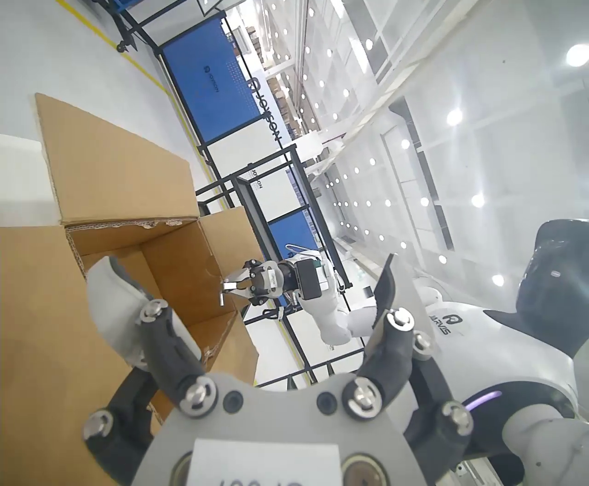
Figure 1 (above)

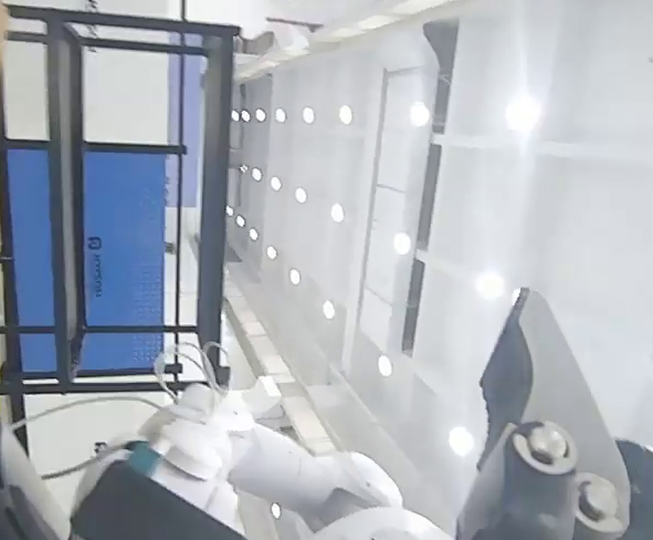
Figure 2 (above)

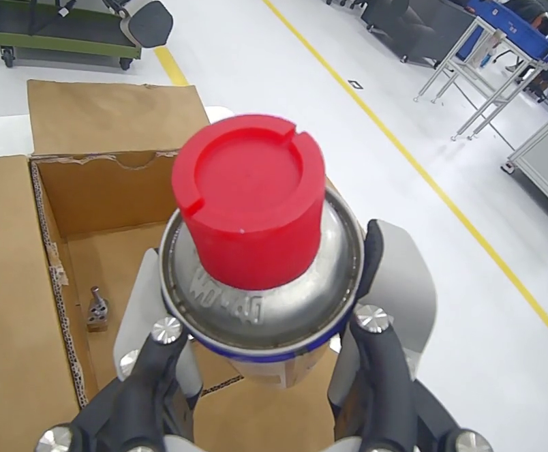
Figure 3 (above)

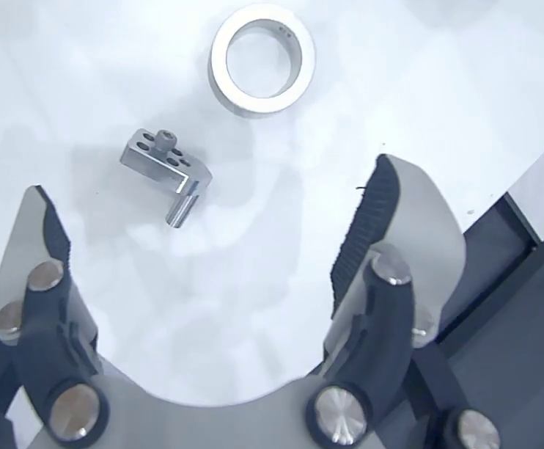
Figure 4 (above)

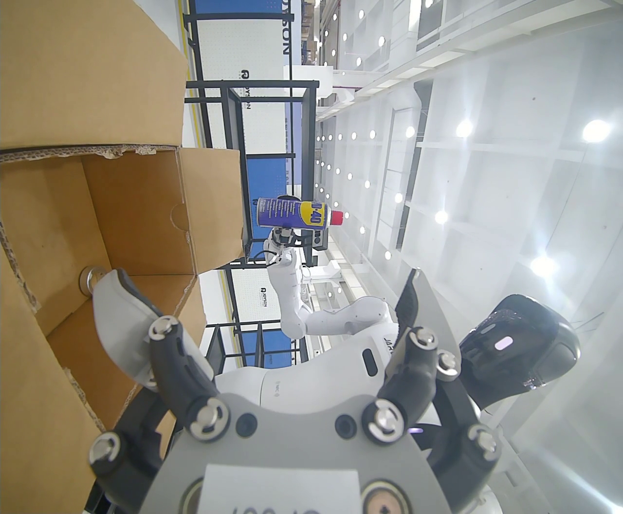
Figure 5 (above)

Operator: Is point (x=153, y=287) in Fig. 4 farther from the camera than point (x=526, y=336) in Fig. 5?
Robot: no
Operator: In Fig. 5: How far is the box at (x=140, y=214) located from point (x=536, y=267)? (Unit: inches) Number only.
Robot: 175.3
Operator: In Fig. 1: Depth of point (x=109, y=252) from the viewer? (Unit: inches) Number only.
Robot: 15.8
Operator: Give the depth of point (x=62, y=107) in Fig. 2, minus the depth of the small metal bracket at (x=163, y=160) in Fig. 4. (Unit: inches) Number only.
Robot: 34.0
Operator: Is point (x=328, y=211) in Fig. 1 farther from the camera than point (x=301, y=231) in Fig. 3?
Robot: yes
